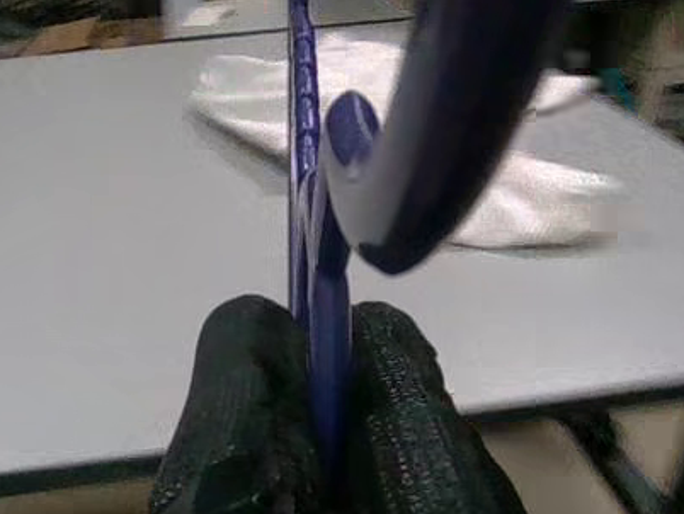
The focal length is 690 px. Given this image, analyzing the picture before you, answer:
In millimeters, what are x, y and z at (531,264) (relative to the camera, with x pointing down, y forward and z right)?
(5, 423, 111)

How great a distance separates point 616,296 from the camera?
398 mm

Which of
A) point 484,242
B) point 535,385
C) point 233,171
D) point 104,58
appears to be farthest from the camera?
point 104,58

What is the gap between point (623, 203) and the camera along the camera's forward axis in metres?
0.485

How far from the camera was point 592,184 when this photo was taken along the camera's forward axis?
0.438 metres

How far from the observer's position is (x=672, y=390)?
349mm

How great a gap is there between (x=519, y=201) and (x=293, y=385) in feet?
1.278

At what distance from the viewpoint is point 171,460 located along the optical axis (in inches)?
2.46

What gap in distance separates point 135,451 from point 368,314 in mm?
240

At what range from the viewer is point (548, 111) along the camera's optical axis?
0.623 metres

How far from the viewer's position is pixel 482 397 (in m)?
0.331

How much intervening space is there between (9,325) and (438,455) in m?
0.363

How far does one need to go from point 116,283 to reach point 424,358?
35.6 centimetres

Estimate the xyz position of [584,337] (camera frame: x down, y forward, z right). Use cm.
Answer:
(4.2, 36.8, 12.3)

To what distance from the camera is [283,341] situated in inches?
3.07

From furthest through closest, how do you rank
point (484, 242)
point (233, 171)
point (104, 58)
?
1. point (104, 58)
2. point (233, 171)
3. point (484, 242)

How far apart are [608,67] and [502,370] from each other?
86.8cm

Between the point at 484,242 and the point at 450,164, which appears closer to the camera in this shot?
the point at 450,164

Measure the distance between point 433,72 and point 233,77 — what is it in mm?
595

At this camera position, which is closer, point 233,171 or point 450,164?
point 450,164

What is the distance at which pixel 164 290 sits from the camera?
0.397 m

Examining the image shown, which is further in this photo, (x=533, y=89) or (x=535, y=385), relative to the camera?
(x=535, y=385)

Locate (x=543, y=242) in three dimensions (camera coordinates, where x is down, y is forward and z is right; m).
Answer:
(-0.008, 0.434, 0.121)
